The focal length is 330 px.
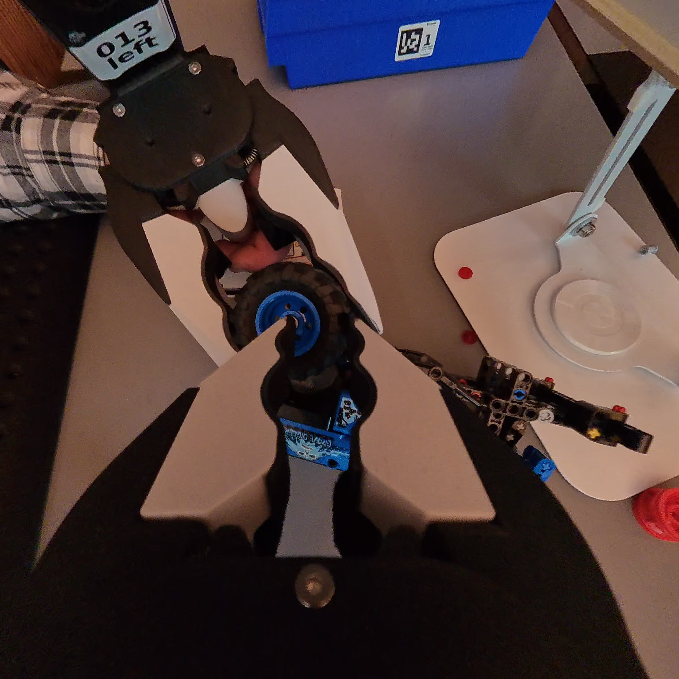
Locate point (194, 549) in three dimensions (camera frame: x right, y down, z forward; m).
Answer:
(-0.026, 0.037, 0.056)

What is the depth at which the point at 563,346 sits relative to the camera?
0.840 ft

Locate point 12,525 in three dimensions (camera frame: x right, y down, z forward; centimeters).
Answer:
(-20.6, 11.7, 18.9)

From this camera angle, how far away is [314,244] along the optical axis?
16.3 cm

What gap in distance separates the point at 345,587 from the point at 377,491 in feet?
0.07

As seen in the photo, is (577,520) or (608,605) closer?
(608,605)

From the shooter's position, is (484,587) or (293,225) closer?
(484,587)

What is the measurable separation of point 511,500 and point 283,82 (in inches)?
18.14

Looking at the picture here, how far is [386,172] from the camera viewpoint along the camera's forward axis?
33.2cm

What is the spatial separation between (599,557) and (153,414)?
0.31 m

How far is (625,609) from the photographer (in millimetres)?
199

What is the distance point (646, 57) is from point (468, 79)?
0.29 meters

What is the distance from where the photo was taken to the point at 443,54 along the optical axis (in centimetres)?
37.6

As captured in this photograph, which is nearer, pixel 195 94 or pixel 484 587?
pixel 484 587

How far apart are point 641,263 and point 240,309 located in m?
0.32

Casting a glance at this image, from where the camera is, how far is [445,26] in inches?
13.82

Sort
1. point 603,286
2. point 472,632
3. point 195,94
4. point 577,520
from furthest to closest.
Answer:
point 603,286
point 577,520
point 195,94
point 472,632

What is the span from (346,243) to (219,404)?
0.11 metres

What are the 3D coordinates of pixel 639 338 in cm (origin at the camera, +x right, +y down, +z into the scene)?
(21.5, 0.0, 25.8)

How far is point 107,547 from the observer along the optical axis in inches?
2.08

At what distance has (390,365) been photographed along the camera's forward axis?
0.343 feet

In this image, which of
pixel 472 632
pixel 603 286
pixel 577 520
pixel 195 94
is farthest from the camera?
pixel 603 286

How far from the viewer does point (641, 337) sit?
0.857 feet
